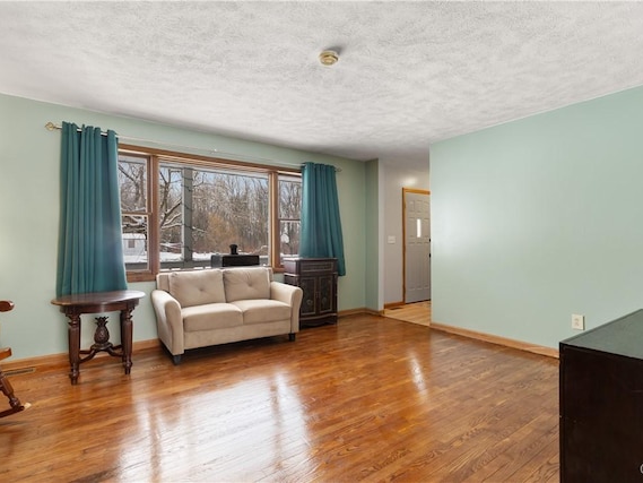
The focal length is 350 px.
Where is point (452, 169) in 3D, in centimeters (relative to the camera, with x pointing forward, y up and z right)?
(438, 91, 164)

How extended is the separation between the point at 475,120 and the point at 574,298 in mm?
2027

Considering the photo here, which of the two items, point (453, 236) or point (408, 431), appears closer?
point (408, 431)

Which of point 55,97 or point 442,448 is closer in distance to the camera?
point 442,448

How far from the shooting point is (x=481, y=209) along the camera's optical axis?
407 centimetres

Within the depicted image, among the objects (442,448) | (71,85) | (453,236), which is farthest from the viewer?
(453,236)

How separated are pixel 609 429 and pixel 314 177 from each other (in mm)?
4349

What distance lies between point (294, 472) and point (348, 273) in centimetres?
390

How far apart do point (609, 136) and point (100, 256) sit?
480cm

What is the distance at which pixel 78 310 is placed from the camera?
2884 mm

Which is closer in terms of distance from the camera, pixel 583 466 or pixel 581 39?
pixel 583 466

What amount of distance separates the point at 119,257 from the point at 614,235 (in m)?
4.61

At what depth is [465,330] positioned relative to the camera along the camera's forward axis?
424 centimetres

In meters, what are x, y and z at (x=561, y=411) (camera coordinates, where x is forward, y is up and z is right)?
(1.08, -0.53, 0.74)

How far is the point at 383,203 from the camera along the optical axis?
18.6 feet

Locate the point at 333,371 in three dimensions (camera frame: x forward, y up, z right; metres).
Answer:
(3.07, -1.14, 0.11)

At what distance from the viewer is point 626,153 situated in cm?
297

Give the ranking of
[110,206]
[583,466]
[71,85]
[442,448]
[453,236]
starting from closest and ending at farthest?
[583,466]
[442,448]
[71,85]
[110,206]
[453,236]

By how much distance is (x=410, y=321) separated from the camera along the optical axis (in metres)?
4.97

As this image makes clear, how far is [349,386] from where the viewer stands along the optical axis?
273cm

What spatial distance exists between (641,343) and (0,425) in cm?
330

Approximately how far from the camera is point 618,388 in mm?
994

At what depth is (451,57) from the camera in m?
2.43
